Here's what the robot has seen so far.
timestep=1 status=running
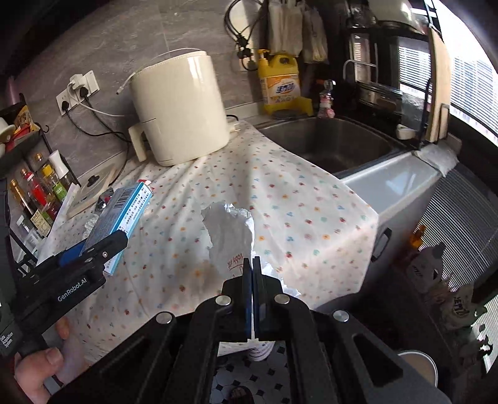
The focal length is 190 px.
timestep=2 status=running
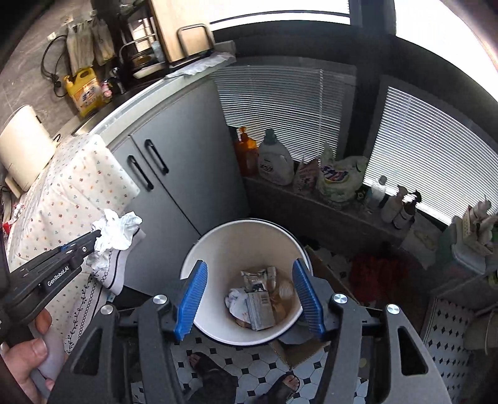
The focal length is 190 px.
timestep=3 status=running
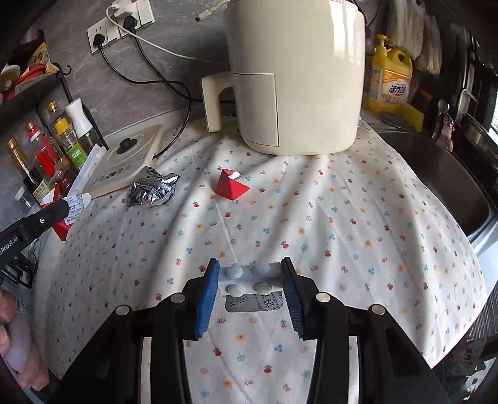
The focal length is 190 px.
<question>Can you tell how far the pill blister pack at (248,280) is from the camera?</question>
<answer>11.3cm</answer>
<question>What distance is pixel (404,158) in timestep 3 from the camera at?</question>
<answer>39.0cm</answer>
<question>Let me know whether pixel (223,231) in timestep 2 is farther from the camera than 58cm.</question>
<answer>no</answer>
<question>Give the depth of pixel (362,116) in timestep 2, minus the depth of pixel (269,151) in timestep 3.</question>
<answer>19.7cm</answer>
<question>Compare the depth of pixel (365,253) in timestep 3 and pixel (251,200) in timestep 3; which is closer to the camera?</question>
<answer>pixel (365,253) in timestep 3</answer>
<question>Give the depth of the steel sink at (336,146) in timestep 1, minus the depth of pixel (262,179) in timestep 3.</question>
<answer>29.9cm</answer>
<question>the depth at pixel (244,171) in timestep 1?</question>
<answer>33.6cm</answer>
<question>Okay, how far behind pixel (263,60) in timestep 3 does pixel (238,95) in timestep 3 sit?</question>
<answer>6.8cm</answer>
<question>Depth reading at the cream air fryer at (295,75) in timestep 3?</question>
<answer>18.0cm</answer>
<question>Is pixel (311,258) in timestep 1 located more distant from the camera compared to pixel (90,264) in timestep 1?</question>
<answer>yes</answer>
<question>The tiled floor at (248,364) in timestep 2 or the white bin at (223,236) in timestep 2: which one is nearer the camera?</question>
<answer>the white bin</answer>
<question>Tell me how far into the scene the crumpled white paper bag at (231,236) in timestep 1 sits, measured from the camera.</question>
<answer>14.7cm</answer>
